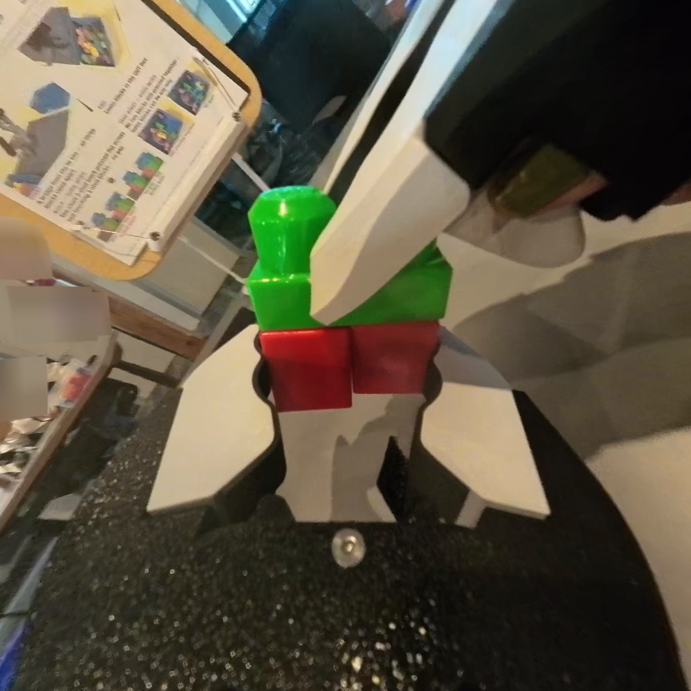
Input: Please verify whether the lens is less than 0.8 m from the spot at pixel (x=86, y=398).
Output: nope
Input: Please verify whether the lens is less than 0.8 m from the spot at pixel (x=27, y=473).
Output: nope
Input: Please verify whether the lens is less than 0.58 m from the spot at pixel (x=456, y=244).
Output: yep
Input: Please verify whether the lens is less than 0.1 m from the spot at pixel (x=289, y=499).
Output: nope
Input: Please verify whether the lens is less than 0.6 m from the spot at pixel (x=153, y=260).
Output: yep
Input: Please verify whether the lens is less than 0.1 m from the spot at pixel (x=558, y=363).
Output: nope
